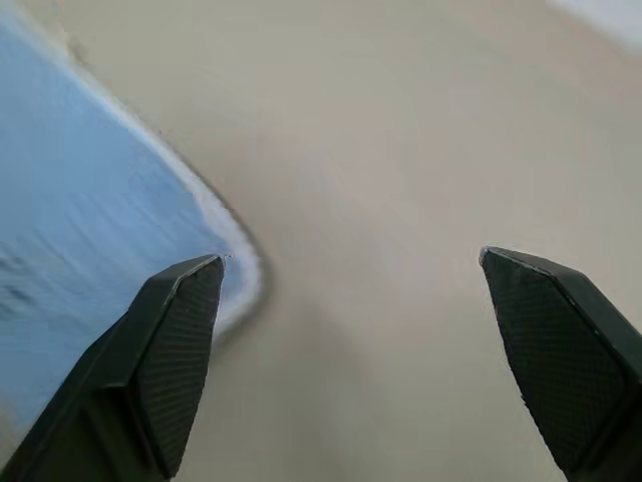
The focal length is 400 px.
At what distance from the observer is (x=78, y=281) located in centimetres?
15.3

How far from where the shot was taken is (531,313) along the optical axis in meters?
0.078

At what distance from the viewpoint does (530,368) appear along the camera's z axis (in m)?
0.078

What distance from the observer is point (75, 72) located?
22.2 centimetres

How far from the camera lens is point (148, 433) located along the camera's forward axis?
2.43 inches

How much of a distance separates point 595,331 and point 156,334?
0.229ft

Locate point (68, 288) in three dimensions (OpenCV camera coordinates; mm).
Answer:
(-95, 18, 151)

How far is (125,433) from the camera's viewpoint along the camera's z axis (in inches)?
2.35

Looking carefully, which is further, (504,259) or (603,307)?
(504,259)

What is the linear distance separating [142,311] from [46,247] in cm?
12.3

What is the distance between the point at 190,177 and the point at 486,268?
0.144 metres

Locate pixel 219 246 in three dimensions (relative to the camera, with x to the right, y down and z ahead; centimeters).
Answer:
(-4.1, 0.2, 17.0)

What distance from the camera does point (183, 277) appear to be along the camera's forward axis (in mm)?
76

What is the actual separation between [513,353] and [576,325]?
2.2cm

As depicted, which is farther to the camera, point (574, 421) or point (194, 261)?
point (194, 261)

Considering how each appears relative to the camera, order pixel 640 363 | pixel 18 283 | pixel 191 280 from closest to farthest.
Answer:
pixel 640 363 < pixel 191 280 < pixel 18 283

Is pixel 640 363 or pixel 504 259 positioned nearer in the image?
pixel 640 363

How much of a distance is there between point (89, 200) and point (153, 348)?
0.461 feet

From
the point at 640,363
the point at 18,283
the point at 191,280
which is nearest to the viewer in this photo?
the point at 640,363

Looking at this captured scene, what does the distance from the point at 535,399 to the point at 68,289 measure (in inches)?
6.17

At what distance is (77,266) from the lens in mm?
157

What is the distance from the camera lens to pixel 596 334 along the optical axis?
0.062 metres

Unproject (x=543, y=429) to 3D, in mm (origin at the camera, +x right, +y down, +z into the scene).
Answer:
(43, 36, 74)
